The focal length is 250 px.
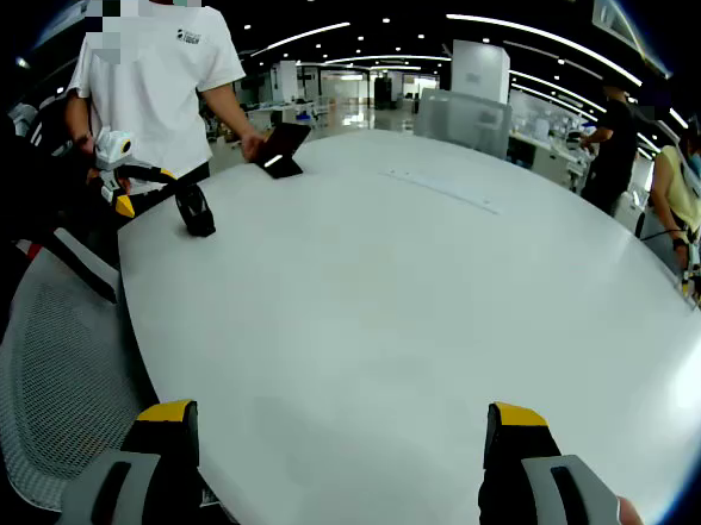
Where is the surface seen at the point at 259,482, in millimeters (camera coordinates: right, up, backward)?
(-71, -171, -131)

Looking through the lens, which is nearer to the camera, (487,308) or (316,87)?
(487,308)

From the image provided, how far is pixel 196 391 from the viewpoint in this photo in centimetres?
19.0

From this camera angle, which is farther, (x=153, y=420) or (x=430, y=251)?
(x=430, y=251)

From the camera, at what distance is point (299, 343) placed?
9.38 inches

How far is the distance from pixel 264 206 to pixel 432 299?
360mm

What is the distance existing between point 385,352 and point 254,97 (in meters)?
6.192

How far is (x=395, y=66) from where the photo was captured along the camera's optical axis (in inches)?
182.34

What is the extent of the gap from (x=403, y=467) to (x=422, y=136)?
125.0 cm

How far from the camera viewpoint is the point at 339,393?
0.198 m

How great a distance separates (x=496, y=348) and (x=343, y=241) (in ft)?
0.819

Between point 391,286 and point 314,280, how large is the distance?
0.094 m

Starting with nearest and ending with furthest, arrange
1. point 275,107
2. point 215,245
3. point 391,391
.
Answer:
point 391,391 < point 215,245 < point 275,107

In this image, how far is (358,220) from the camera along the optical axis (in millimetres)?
412

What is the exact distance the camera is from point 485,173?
2.077ft

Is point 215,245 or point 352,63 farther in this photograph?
point 352,63

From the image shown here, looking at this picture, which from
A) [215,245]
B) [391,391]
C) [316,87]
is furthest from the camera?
[316,87]

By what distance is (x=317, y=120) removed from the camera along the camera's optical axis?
4.252m

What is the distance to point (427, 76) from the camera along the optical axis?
442.9cm

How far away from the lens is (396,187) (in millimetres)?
515

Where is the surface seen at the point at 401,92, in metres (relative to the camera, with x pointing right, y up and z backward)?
(1.219, 4.069, -4.930)

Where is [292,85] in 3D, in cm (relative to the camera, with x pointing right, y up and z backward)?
(-113.6, 366.0, -413.9)

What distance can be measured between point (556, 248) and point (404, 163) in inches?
17.32
